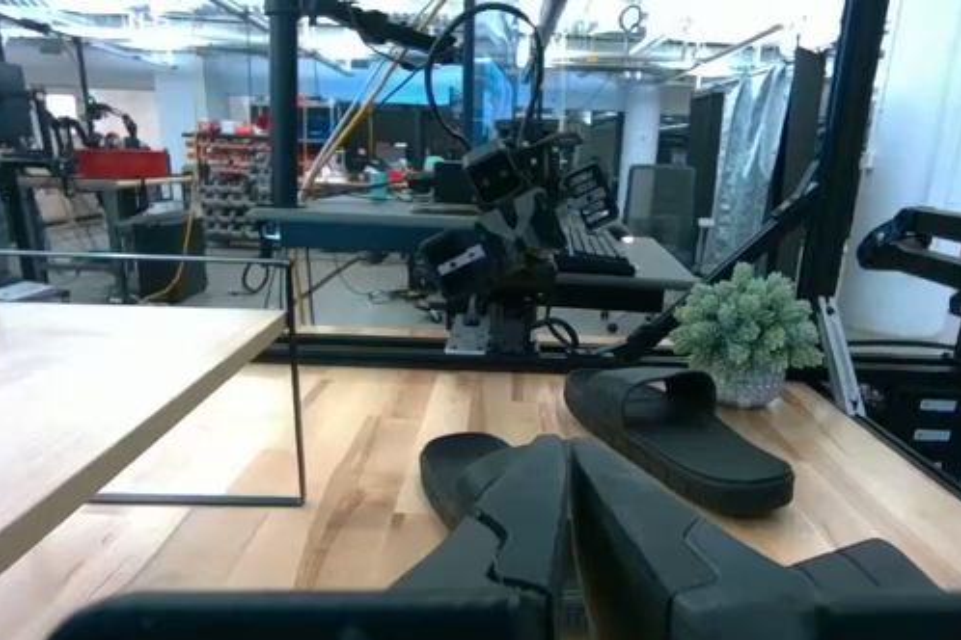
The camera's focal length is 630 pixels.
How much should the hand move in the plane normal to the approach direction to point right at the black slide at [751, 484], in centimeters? right 17 centimeters, down 20 centimeters
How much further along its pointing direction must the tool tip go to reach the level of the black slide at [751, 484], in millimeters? approx. 320 millimeters
